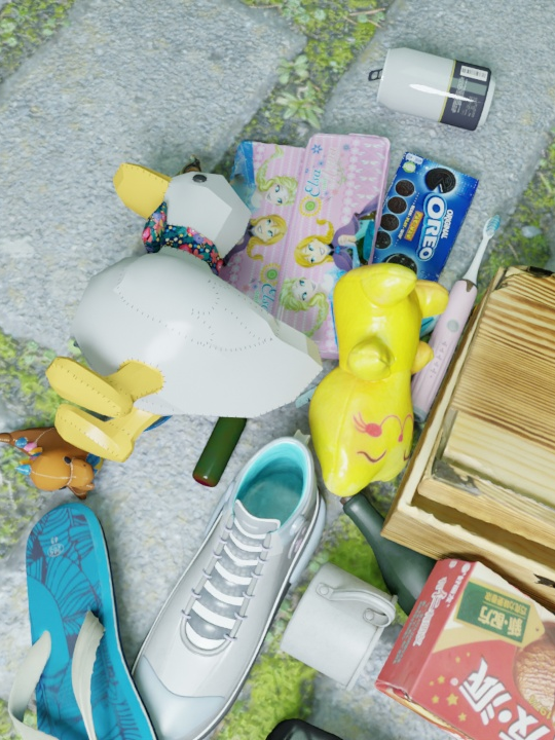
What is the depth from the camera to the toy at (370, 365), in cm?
79.7
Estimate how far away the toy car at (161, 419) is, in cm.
84.1
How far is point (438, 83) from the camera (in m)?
0.94
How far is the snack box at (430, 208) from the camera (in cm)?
93.6
